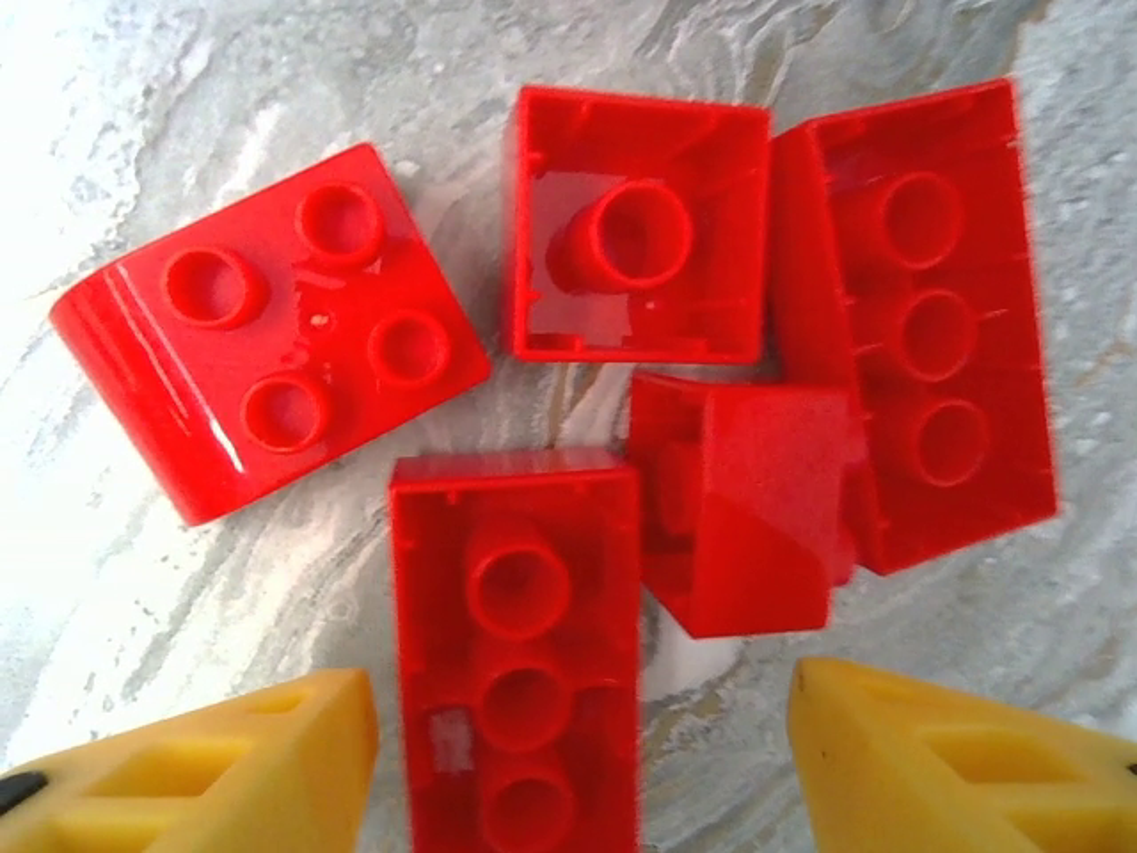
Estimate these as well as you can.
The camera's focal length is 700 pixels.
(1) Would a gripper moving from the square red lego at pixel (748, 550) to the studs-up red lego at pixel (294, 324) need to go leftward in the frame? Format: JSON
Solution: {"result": "yes"}
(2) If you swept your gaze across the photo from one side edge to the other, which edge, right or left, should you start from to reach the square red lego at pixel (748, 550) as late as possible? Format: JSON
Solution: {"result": "left"}
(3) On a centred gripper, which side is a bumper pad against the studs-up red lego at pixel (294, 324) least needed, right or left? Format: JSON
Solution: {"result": "right"}
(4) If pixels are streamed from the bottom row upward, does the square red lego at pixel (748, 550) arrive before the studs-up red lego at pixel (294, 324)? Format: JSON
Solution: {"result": "yes"}
